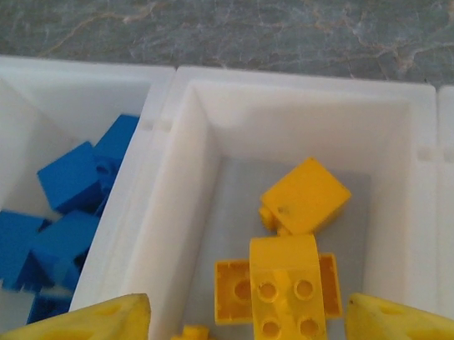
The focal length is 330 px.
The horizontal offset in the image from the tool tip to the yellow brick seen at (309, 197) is 3.3 centimeters to the right.
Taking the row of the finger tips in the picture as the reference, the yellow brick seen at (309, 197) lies above it.
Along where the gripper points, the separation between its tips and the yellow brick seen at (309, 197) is 8.5 centimeters.
